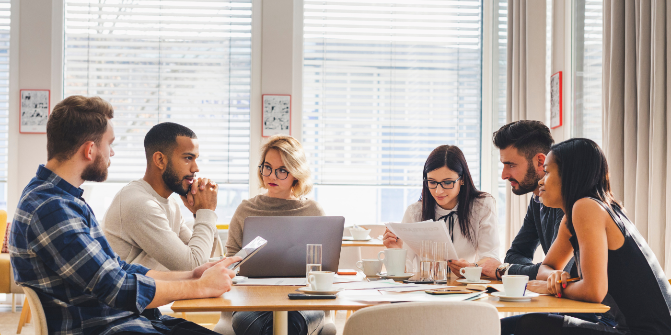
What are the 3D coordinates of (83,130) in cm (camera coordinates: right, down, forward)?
(-67, -10, 133)

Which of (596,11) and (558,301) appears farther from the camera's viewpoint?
(596,11)

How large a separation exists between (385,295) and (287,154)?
102 cm

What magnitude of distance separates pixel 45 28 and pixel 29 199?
12.4ft

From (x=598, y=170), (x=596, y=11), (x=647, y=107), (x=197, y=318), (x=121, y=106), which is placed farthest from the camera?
(x=121, y=106)

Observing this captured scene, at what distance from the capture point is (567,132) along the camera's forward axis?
3.48 metres

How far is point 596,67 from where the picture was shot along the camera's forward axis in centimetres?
313

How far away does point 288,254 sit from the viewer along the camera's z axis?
1688mm

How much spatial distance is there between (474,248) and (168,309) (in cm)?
289

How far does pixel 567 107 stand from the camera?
11.5 ft

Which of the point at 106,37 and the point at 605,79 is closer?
the point at 605,79

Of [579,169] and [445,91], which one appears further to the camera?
[445,91]

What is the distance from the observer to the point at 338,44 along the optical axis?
4.64m

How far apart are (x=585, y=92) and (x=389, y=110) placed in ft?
5.85

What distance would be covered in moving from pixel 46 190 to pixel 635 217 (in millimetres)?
2532

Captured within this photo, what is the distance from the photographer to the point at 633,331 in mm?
1327

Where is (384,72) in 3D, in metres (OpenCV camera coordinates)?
(0.46, -0.88, 4.67)

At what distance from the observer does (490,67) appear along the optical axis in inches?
184

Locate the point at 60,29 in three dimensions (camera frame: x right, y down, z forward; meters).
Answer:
(-2.39, -1.20, 4.37)

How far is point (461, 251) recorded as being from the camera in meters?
2.12

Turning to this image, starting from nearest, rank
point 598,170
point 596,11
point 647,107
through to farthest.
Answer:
point 598,170 < point 647,107 < point 596,11

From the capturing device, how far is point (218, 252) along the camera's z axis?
135 inches

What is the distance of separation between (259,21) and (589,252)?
376 centimetres
